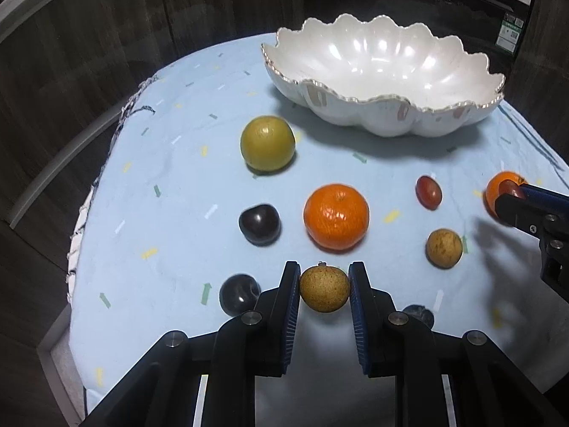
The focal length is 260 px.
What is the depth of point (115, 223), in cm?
18.7
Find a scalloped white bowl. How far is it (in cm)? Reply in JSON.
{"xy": [382, 76], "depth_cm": 32.5}
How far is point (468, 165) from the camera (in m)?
0.234
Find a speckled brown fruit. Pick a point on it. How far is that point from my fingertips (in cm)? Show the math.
Where the fingertips would meet: pixel (322, 271), depth: about 13.1 cm
Speckled brown fruit: pixel (323, 285), depth: about 10.6 cm
Forward = object depth - fingertip depth = 10.6 - 13.1 = -2.5 cm
Right of the fingertips: about 0.0 cm
Down from the fingertips: about 0.0 cm
Straight-line distance = sqrt(forward^2 + right^2 + down^2) = sqrt((-2.5)^2 + 0.0^2 + 0.0^2) = 2.5 cm
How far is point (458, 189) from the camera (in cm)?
21.5
